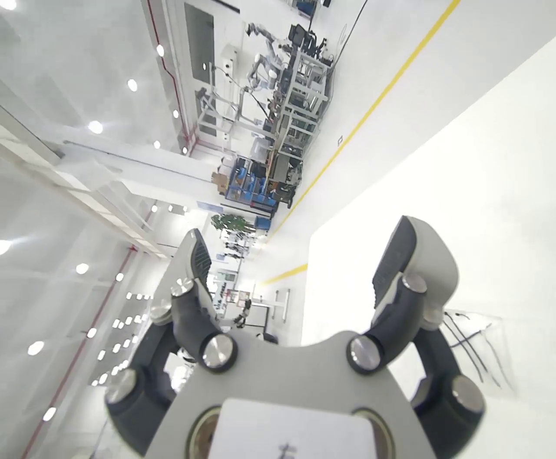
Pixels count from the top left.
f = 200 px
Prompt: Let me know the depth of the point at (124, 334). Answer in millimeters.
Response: I'd estimate 5584 mm.

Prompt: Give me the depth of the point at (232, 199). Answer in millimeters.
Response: It's roughly 5287 mm from the lens.

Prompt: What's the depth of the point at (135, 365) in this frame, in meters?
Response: It's 0.07 m away.

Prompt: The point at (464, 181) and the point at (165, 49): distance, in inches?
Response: Roughly 297 in.

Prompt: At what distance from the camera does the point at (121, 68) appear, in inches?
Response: Depth: 170 in.

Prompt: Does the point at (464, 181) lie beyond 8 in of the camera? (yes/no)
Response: Yes

